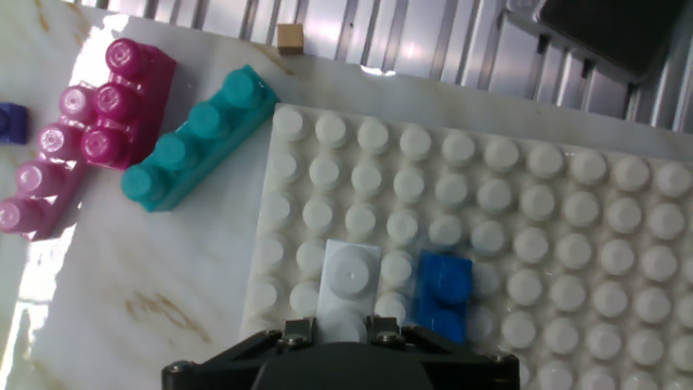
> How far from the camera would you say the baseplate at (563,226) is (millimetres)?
367
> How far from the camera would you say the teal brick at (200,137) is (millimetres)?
347
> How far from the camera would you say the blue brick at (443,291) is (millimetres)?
325
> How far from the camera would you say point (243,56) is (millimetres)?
401
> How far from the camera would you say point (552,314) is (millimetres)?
368
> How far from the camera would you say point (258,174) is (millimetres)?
399
